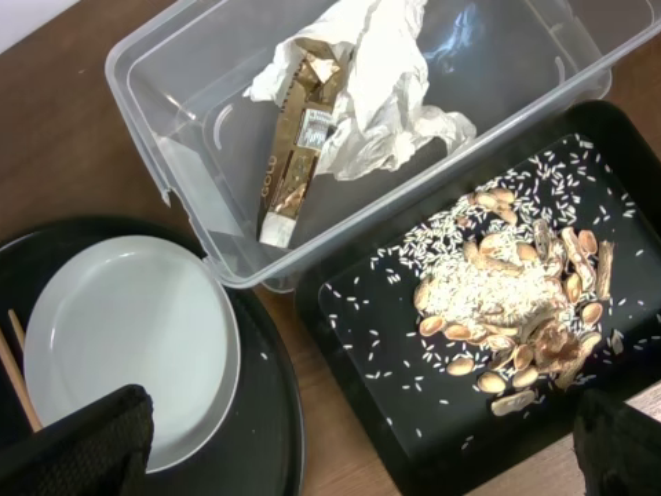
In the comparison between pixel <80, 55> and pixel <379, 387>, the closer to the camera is pixel <379, 387>.
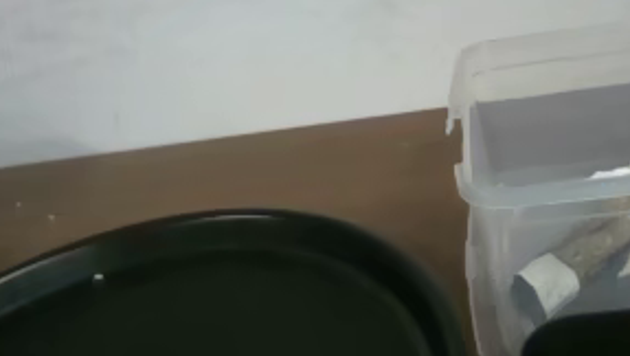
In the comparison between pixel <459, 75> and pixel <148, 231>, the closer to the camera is pixel <459, 75>.
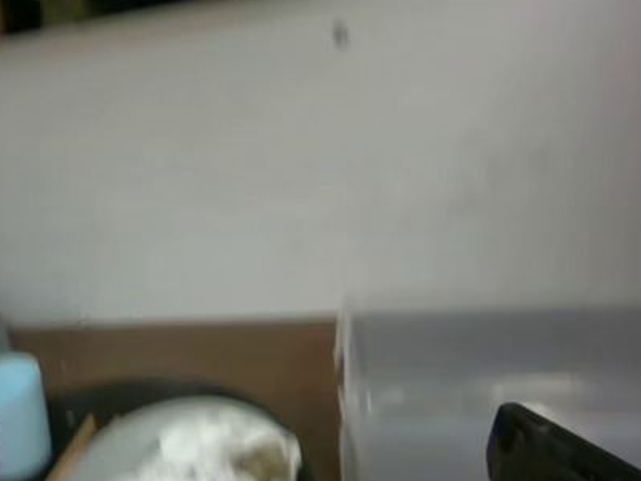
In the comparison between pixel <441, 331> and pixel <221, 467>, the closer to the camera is pixel <221, 467>.
